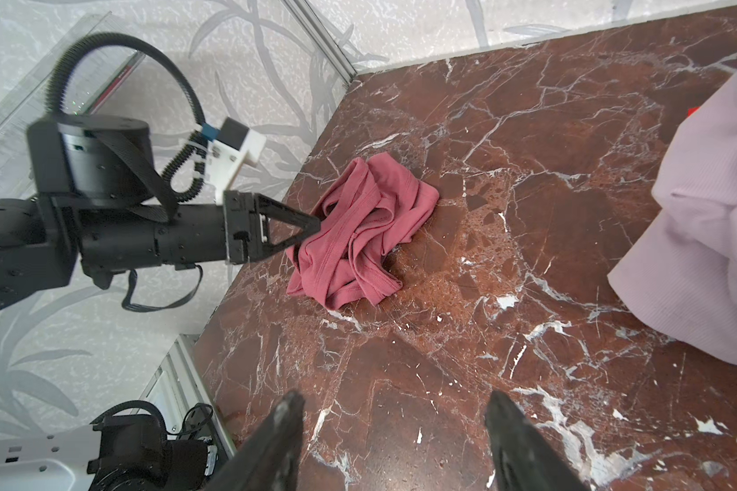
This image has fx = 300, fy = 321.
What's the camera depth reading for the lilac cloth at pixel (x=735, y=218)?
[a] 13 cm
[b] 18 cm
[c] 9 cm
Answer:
b
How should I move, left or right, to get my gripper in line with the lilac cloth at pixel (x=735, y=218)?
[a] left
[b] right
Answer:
b
